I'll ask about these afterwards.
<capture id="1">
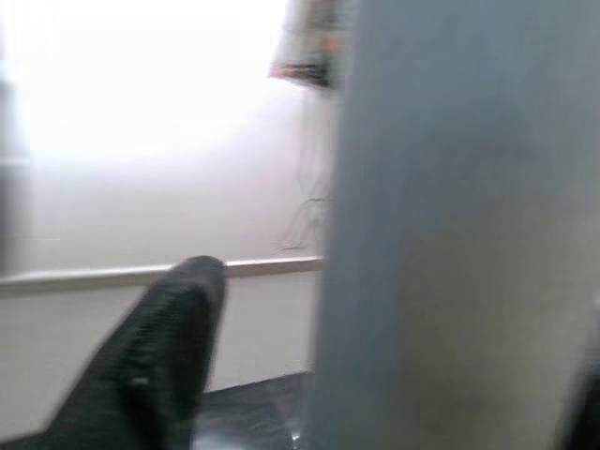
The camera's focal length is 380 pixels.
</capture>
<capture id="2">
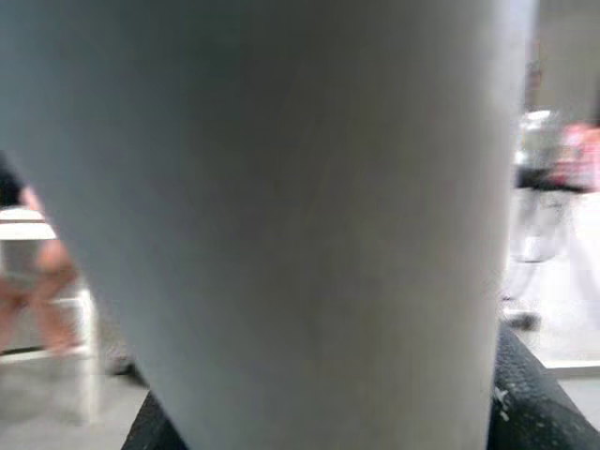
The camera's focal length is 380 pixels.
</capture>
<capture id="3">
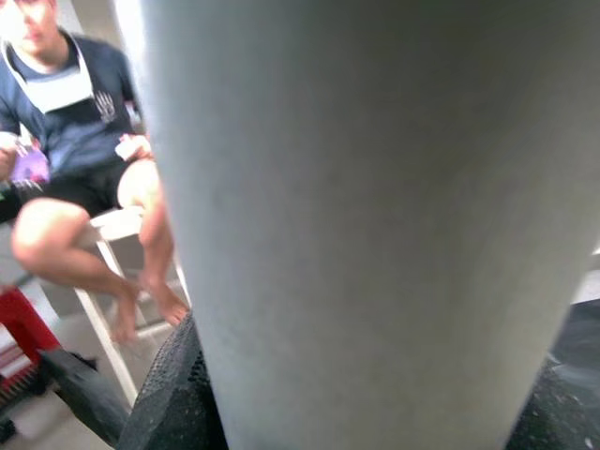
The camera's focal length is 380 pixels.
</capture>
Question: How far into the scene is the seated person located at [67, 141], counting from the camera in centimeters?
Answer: 115.4

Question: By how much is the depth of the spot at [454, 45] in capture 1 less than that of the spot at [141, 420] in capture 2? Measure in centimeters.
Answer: 3.5

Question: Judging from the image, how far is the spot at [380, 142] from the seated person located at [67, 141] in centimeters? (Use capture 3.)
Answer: 134.4

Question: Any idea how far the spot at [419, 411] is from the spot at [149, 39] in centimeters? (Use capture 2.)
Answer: 6.7

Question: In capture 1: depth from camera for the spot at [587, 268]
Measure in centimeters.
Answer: 4.0

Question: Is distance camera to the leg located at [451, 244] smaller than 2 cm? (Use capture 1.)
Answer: no

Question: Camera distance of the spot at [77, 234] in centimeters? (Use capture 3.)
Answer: 106.7

